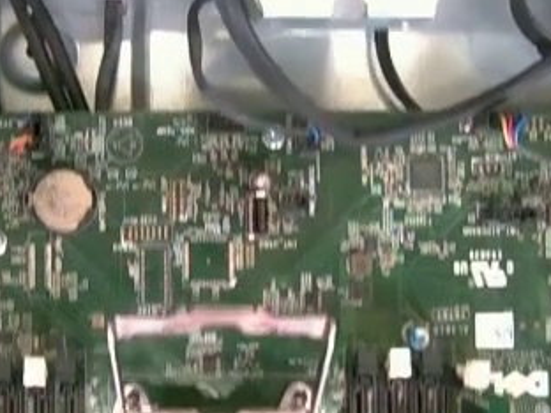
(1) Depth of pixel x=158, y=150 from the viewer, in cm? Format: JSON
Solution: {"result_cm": 23.4}
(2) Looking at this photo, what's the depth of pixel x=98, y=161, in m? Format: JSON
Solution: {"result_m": 0.232}
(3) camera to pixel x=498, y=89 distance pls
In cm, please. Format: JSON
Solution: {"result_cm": 23.7}
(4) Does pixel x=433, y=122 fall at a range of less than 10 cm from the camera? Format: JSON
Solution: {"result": false}
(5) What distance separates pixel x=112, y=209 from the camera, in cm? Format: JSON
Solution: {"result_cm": 23.2}
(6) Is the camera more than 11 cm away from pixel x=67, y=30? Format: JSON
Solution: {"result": true}
